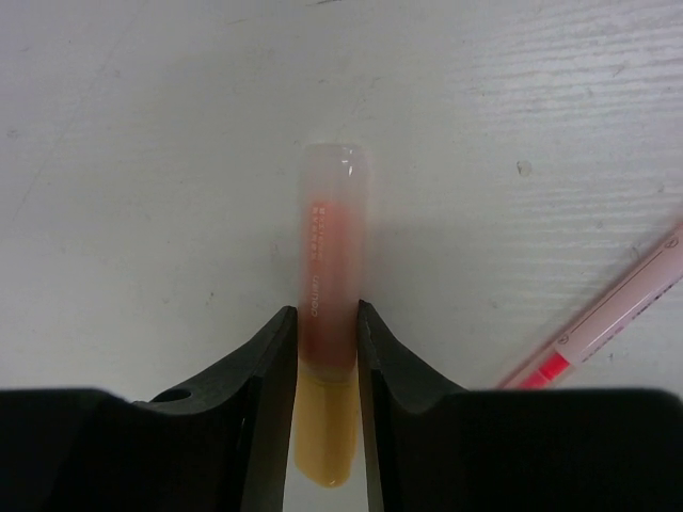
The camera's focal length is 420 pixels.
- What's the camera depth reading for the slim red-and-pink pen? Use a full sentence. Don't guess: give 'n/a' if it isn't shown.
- The estimated depth of the slim red-and-pink pen from the camera is 13 cm.
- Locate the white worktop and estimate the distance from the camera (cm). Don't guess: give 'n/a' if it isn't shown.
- (139, 161), 17 cm
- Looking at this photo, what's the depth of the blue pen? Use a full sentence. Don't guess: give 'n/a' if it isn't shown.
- n/a
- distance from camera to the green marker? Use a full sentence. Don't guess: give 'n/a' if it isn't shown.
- n/a
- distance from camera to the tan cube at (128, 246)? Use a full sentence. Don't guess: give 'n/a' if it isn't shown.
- n/a
